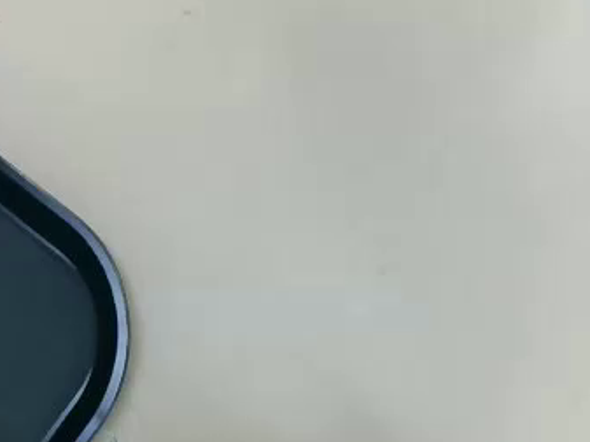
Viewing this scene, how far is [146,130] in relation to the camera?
26.7 centimetres

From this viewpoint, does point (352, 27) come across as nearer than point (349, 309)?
No

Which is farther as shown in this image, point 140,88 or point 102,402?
point 140,88

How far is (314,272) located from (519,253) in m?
0.095

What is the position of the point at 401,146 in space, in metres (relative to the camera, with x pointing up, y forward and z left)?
(0.034, 0.281, -0.048)

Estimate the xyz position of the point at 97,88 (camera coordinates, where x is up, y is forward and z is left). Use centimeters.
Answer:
(6.0, 26.9, 8.7)

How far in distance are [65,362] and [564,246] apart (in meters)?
0.226

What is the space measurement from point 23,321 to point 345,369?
0.131 m

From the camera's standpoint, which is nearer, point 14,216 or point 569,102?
point 14,216

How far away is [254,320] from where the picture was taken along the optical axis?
0.252 meters

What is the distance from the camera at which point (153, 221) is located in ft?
0.843

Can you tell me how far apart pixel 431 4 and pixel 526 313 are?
0.521 feet

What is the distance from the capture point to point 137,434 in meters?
0.233

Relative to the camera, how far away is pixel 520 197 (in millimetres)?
283

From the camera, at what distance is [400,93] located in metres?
0.288

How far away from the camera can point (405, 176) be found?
277mm

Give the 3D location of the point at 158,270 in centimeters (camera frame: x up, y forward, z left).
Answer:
(-2.0, 25.2, 5.5)

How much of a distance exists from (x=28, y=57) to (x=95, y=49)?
0.103ft

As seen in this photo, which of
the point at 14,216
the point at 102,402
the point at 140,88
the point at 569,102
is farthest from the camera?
the point at 569,102

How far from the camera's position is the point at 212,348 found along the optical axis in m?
0.246

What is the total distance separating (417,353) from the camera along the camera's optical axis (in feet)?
0.844

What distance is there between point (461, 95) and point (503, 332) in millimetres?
112

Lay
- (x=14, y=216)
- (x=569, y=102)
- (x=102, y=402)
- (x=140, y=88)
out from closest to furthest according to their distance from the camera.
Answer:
(x=102, y=402)
(x=14, y=216)
(x=140, y=88)
(x=569, y=102)
